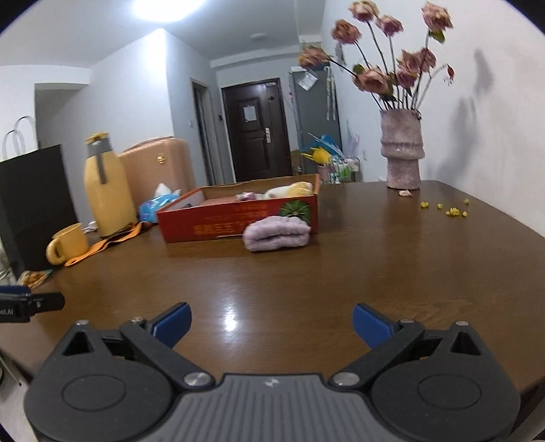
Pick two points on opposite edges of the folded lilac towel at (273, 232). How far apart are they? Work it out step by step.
Real span ≈ 10.8 cm
Edge pixels: (242, 237), (310, 228)
Span in the image = √((310 − 242)² + (237 − 228)²) = 69 px
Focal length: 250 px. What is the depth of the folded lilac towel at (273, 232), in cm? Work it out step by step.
Distance = focal length × real span ÷ span in the image = 250 × 10.8 ÷ 69 = 39.1 cm
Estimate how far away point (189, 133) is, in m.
3.129
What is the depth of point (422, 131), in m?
0.821
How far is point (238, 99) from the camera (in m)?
4.379
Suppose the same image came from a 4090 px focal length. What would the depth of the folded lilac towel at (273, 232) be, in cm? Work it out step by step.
Distance = focal length × real span ÷ span in the image = 4090 × 10.8 ÷ 69 = 640.2 cm
